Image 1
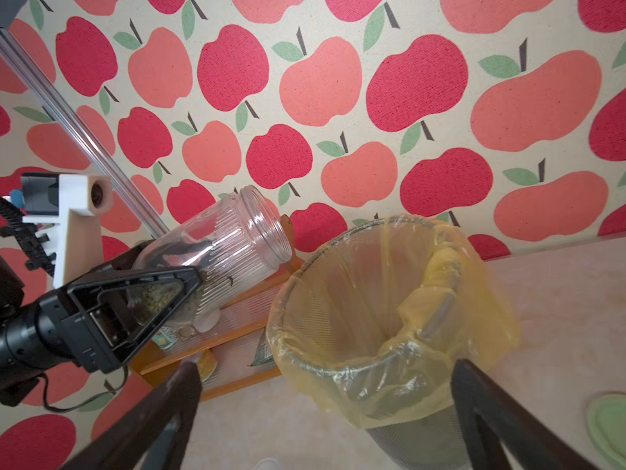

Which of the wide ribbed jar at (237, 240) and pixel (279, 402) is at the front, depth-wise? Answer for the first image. the wide ribbed jar at (237, 240)
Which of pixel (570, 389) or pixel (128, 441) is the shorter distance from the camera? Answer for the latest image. pixel (128, 441)
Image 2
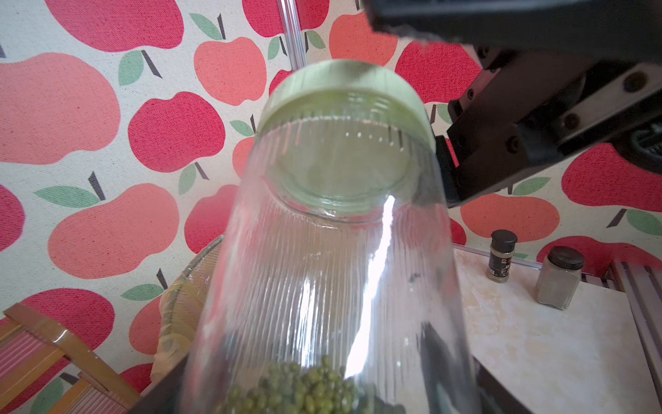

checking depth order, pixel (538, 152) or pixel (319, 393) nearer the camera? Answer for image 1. pixel (319, 393)
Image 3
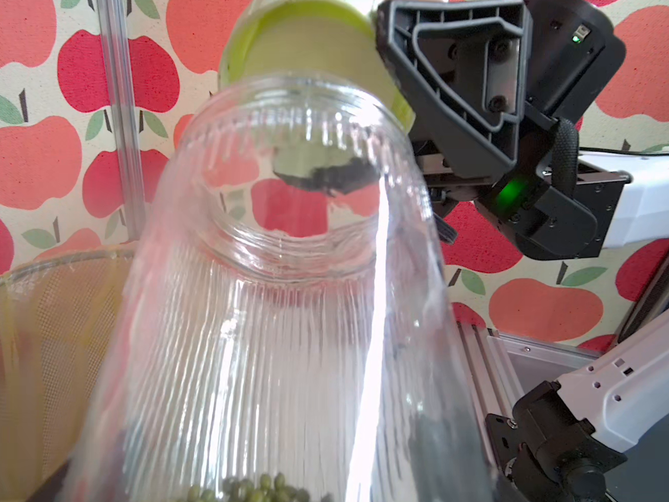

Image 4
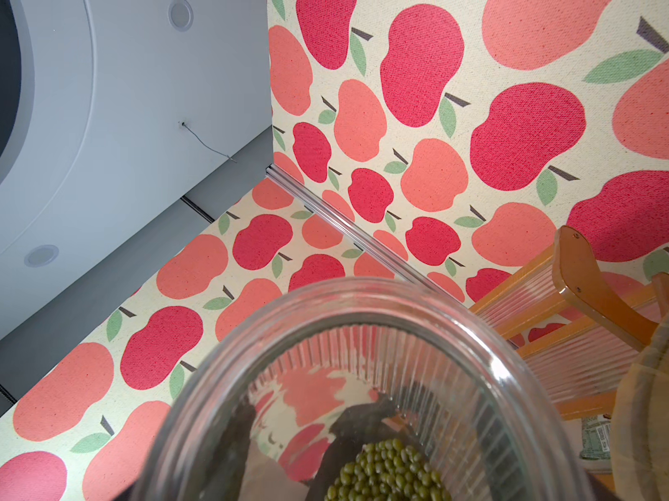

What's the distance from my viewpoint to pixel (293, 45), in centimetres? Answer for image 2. 65.3 centimeters
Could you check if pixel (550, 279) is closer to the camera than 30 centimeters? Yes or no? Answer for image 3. no
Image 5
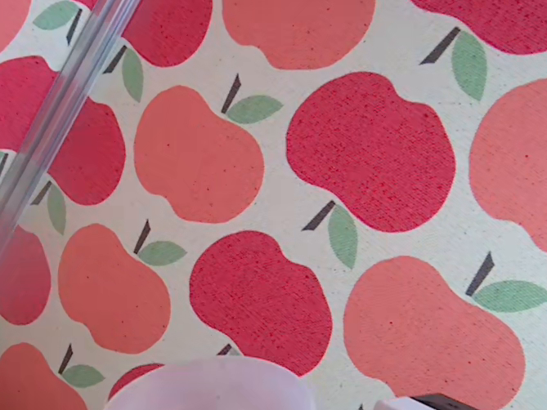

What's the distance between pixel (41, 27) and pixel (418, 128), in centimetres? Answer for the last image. 46.0 centimeters
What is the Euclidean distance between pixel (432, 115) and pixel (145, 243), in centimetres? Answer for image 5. 36.5 centimeters
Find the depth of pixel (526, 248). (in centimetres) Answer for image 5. 61.4 centimeters
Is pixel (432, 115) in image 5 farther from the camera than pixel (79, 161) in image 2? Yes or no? yes
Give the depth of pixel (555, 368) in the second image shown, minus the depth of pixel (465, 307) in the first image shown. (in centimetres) 12.5 centimeters
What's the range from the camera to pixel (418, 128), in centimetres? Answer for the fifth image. 65.1 centimeters
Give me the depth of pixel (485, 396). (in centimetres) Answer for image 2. 6.1 centimeters
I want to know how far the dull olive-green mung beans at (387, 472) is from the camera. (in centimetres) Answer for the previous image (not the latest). 9.0 centimeters
